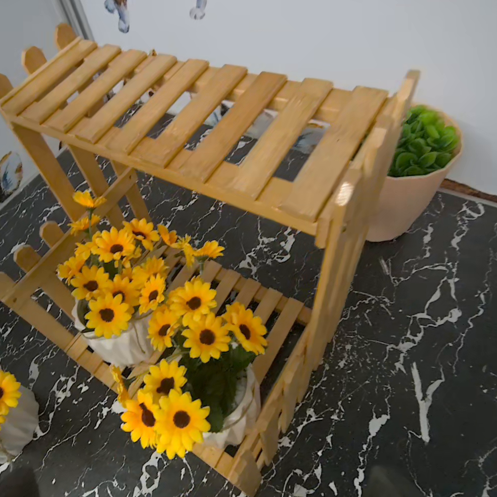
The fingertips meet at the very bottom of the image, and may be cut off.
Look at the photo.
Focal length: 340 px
Prompt: How much lateral travel brings the tool tip in line with the white pot at pixel 16,432?
Response: 22.2 cm left.

Prompt: Which side of the fingers is the beige pot at pixel 407,194 on, and how far over?
Response: 23.1 cm right.

Prompt: In gripper-forward terms, how far away is the beige pot at pixel 407,194 from the tips?
Response: 33.3 cm.

